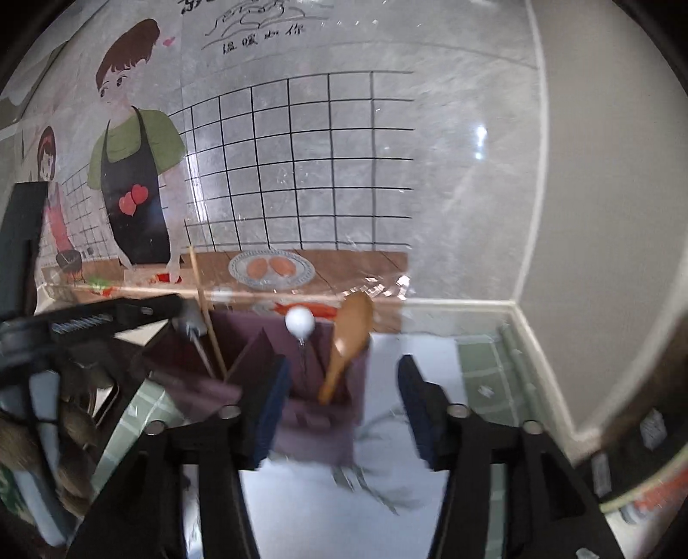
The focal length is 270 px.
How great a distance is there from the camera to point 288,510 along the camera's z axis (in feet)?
0.525

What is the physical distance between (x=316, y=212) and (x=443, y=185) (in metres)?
0.135

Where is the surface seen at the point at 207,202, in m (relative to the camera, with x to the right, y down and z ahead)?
(-0.165, -0.110, 0.280)

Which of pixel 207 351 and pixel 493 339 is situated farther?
pixel 493 339

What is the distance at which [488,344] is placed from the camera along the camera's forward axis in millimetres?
295

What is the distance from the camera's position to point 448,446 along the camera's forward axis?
0.215 feet

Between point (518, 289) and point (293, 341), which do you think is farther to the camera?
point (518, 289)

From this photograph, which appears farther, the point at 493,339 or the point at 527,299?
the point at 493,339

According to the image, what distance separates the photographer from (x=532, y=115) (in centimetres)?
17.2

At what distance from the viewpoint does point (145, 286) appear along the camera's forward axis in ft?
1.232

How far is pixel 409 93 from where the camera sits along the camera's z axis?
192mm

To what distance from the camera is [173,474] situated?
52 millimetres

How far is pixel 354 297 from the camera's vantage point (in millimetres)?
187

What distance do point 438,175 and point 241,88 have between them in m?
0.227

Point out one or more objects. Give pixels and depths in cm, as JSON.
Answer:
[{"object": "wooden spoon", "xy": [351, 340], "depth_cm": 18.7}, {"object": "white ball-topped utensil", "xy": [300, 321], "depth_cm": 19.1}, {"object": "purple utensil holder", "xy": [318, 426], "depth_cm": 13.2}, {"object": "metal utensil", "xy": [201, 351], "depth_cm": 22.1}, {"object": "wooden chopstick", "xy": [205, 310], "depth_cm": 22.9}]

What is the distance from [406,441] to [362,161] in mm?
271

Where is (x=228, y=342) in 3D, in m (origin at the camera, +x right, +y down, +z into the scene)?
(-0.109, 0.048, 0.234)

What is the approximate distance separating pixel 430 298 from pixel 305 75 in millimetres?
286
